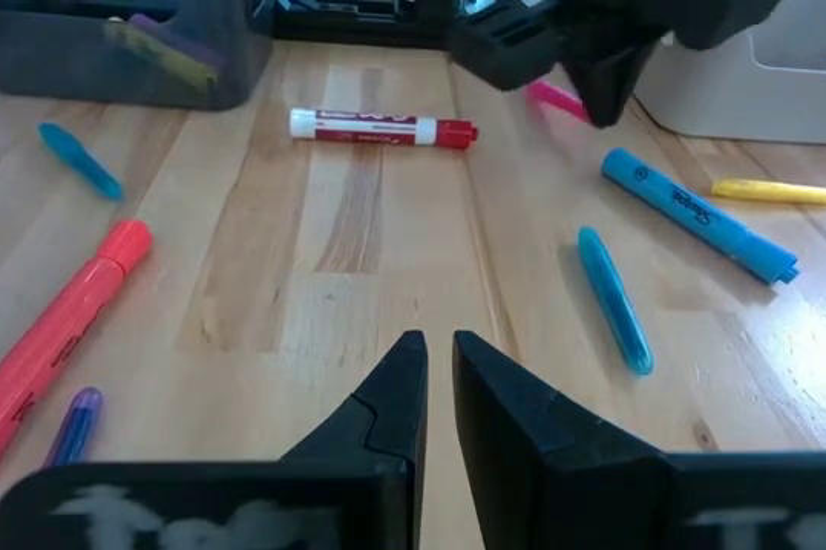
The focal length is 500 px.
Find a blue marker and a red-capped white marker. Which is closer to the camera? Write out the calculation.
Blue marker: pixel (765, 259), depth: about 25.8 cm
Red-capped white marker: pixel (316, 123), depth: about 31.6 cm
Depths: 25.8 < 31.6
Closer: blue marker
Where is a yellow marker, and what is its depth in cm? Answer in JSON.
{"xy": [737, 189], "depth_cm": 31.2}
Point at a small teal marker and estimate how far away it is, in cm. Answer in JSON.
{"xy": [60, 140], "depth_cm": 29.0}
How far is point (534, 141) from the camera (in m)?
0.349
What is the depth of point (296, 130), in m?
0.317
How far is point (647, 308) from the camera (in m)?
0.244
